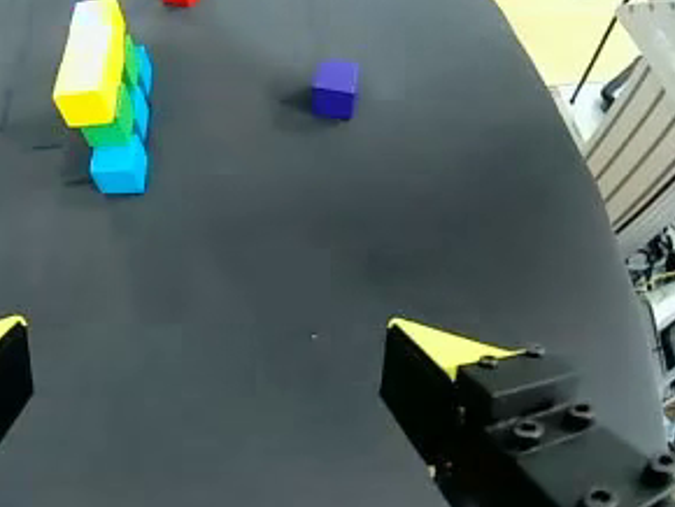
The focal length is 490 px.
> Estimate how far from the lens the spot at pixel (559, 66) is. (Unit: centimeters) Reply in plain English.
Close to 144.2 centimetres.
> Estimate how far from the lens the spot at pixel (271, 484) is. (Unit: centimeters) Reply in plain English.
Close to 25.4 centimetres.
> Estimate how far from the lens the spot at pixel (17, 433) is. (Unit: centimeters) Reply in plain English.
Close to 24.1 centimetres.
> Estimate how far from the lens the spot at pixel (282, 501) is. (Unit: centimeters) Reply in plain English.
Close to 25.1 centimetres.
> Estimate how far from the lens the spot at pixel (133, 31) is. (Unit: centimeters) Reply in plain English.
Close to 37.6 centimetres.
